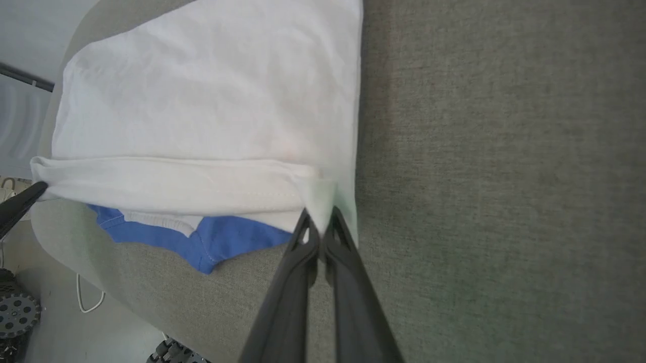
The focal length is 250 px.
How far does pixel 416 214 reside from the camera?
0.385ft

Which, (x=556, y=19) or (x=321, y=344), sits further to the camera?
(x=321, y=344)

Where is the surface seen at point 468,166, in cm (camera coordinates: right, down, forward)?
(6.5, -0.6, 11.0)

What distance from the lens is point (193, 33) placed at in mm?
192

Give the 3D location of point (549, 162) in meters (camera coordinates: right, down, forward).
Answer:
(0.093, -0.007, 0.098)

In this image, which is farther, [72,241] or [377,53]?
[72,241]

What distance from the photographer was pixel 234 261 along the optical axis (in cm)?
17.0

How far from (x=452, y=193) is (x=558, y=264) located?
4.7 cm

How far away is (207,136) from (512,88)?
6.73 inches

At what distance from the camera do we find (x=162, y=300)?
0.201 meters

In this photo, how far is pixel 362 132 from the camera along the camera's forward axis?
0.428ft

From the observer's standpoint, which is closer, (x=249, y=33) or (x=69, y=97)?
(x=249, y=33)

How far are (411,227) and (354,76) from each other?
82mm

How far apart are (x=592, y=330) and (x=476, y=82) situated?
109mm

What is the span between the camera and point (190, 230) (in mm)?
181

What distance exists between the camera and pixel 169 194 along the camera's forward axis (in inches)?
6.63

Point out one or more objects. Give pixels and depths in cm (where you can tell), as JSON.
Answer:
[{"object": "cable", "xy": [84, 310]}, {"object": "garment", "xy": [201, 101], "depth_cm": 17.5}, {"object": "wheel", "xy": [18, 315]}]

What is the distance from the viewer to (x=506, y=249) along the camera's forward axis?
0.331 feet
